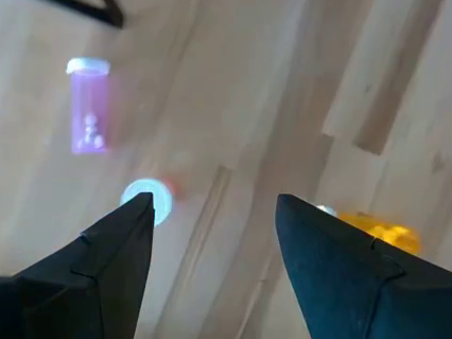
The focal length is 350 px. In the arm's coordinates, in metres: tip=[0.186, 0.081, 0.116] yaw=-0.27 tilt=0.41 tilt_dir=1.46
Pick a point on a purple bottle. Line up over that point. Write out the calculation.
Purple bottle: pixel (87, 71)
Going straight down, the gripper lands at: (218, 187)
Error right in the image: about -0.096 m
Error up in the image: about 0.083 m
Image right, in the arm's axes = (cos(yaw), sin(yaw)) = (cos(-0.27), sin(-0.27)) = (0.964, -0.267)
Image up, in the arm's axes = (-sin(yaw), cos(yaw)) = (0.267, 0.964)
Move = error right * image right + error up * image up = -0.096 * (0.964, -0.267) + 0.083 * (0.267, 0.964) = (-0.070, 0.106) m
Target = tip + move = (0.186, 0.081) + (-0.070, 0.106) = (0.116, 0.187) m
Length of the move = sqrt((-0.070)^2 + 0.106^2) = 0.127 m
Lined up to begin with (within 0.02 m)? 0.127 >= 0.02, so no
